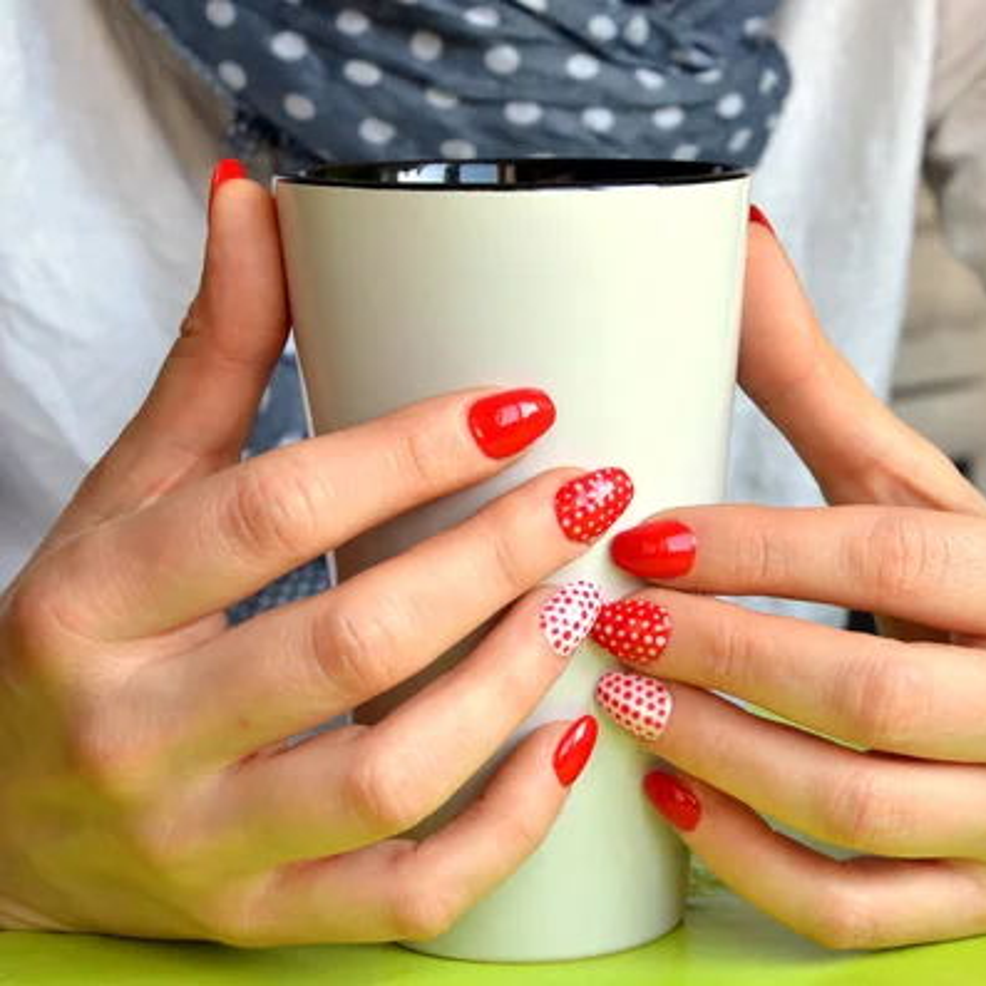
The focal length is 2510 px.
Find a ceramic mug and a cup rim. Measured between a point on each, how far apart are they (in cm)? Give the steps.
Ceramic mug: pixel (619, 398), depth ≈ 46.0 cm
Cup rim: pixel (515, 172), depth ≈ 50.4 cm
Gap across the image ≈ 5.3 cm
Depth gap = 50.4 − 46.0 = 4.4 cm
Total distance = √(gap across the image² + depth gap²) = √(5.3² + 4.4²) = 6.9 cm
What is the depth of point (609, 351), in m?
0.46
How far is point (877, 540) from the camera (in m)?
0.48
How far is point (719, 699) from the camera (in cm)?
48.3
